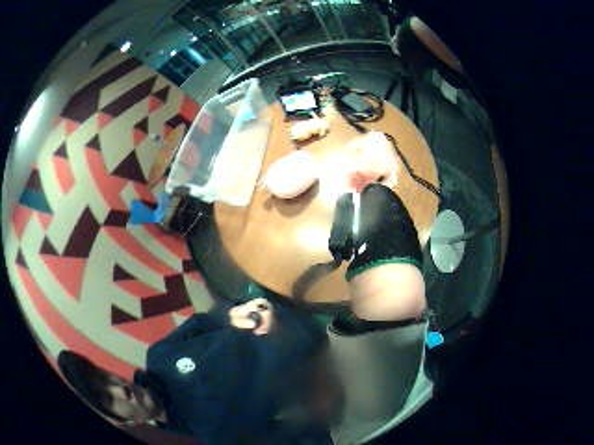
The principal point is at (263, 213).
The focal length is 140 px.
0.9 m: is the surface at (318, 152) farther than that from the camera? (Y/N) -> N.
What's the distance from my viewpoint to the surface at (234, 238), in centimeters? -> 49
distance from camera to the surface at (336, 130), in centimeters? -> 39
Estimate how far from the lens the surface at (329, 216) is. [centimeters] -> 35
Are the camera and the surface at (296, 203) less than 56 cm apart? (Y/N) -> Y.
